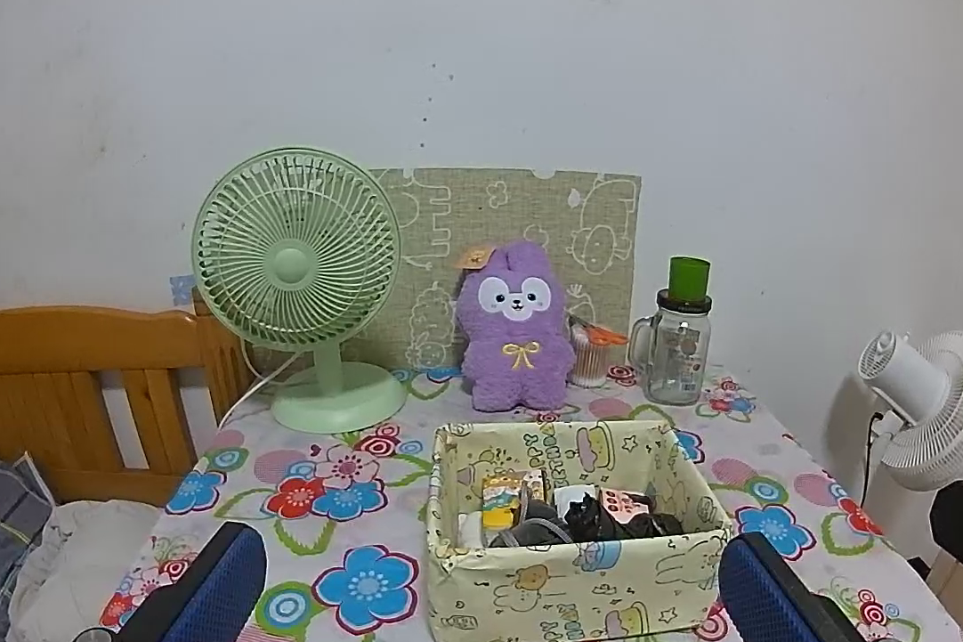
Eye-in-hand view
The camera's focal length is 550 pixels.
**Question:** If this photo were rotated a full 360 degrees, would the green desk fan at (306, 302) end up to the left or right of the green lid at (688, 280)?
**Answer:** left

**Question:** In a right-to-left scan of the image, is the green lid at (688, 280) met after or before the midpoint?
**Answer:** before

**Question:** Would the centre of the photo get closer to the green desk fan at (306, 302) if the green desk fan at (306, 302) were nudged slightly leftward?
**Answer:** no

